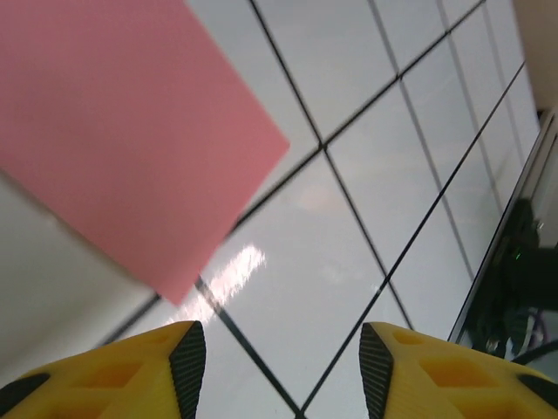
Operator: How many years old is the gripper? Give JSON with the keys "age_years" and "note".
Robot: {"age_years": null, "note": "The gripper's age can't be told from the photo."}
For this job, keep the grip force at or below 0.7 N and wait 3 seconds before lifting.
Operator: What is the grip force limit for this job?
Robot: The grip force limit is 0.7 N.
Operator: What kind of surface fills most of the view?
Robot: It is a shiny white tiled surface with dark lines between the tiles.
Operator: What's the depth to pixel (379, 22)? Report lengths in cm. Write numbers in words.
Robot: Twenty-three centimetres.
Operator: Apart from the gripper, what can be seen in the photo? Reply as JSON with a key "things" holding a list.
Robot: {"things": ["flat pink sheet", "white tiles with dark lines between them", "blurry dark clutter at the right edge"]}
